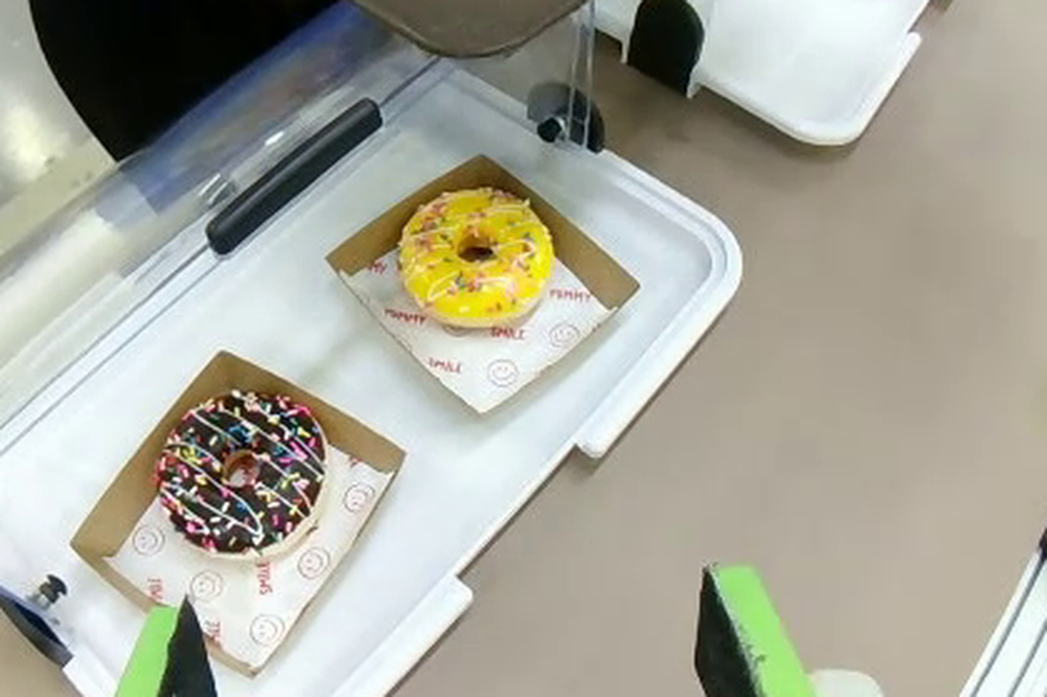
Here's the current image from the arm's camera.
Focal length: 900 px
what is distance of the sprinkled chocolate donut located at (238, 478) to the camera 18.2 in.
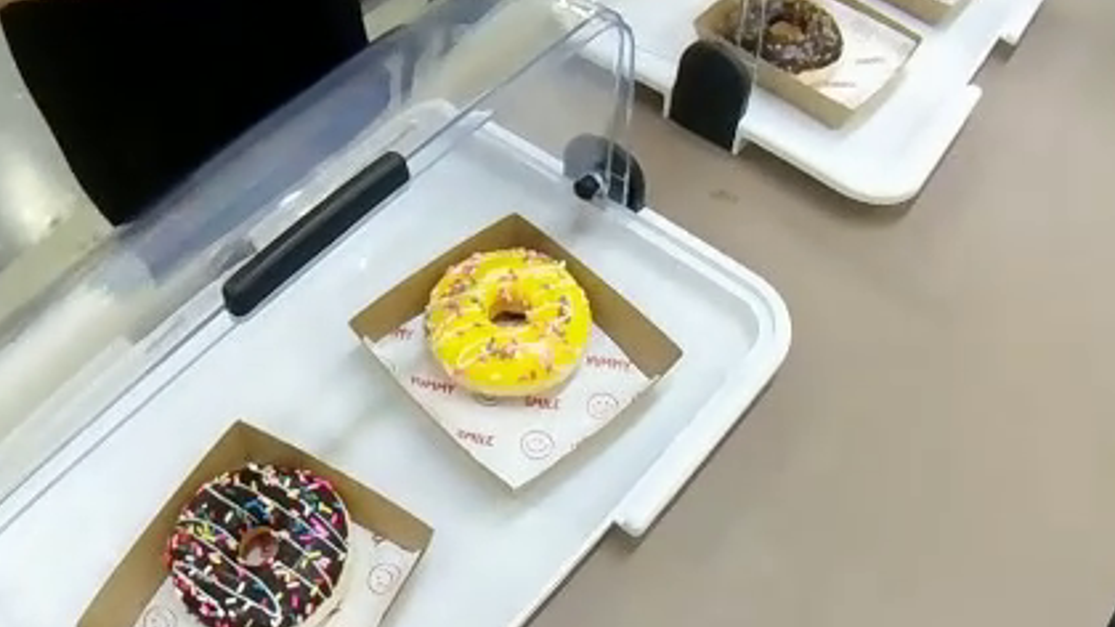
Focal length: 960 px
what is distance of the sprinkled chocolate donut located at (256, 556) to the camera 18.4 in.
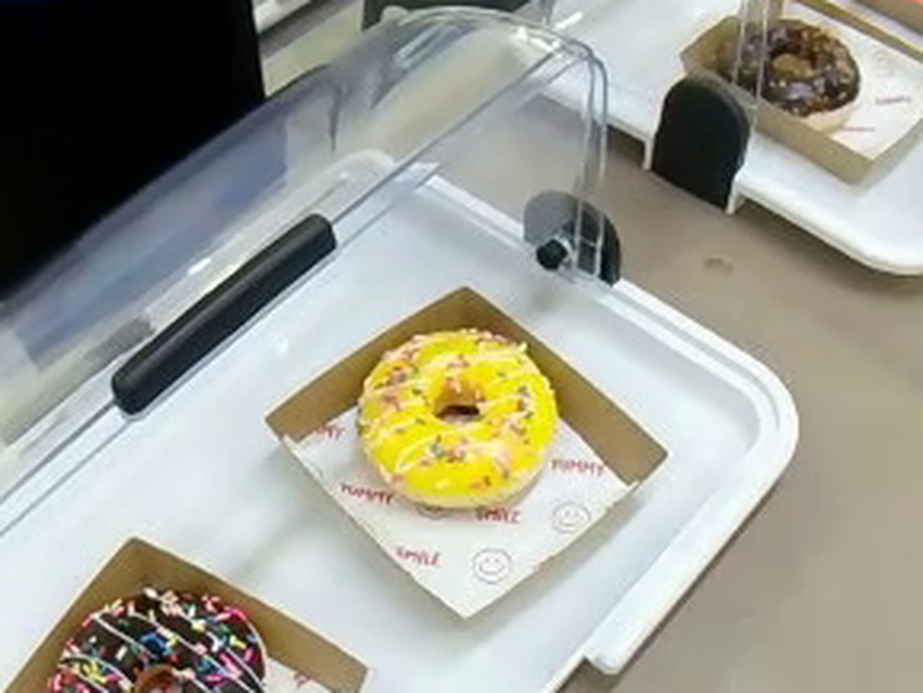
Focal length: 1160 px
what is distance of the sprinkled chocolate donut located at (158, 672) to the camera 18.4 in.
